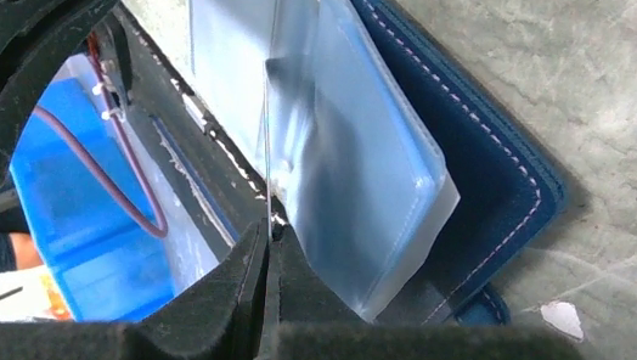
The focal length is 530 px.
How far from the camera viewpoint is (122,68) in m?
0.378

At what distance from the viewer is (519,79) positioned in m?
0.100

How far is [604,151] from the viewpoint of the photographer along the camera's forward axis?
91 mm

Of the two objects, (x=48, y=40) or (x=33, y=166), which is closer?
(x=48, y=40)

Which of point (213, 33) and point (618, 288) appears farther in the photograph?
point (213, 33)

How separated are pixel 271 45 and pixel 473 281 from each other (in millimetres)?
88

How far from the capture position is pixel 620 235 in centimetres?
9.5

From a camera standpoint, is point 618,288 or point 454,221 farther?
point 454,221

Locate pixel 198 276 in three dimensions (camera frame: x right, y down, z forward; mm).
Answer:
(-104, 83, 452)

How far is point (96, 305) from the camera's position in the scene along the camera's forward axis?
557 millimetres

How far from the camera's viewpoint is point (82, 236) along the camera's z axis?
1.626 feet

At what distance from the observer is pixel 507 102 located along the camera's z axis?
10.5 centimetres

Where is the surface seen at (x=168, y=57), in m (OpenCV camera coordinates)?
(-0.087, -0.071, 0.300)

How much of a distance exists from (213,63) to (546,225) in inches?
5.42

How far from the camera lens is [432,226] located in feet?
0.387

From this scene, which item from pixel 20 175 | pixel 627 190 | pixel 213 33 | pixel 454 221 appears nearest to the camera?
pixel 627 190

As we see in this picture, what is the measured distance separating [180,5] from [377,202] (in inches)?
6.63

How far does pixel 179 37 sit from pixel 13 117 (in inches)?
5.00

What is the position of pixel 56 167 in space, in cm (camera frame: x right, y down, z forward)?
(-28.1, -1.4, 55.0)

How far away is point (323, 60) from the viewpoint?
0.447ft

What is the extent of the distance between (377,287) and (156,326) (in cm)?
7.5

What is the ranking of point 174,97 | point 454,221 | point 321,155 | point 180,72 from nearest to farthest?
point 454,221 → point 321,155 → point 180,72 → point 174,97
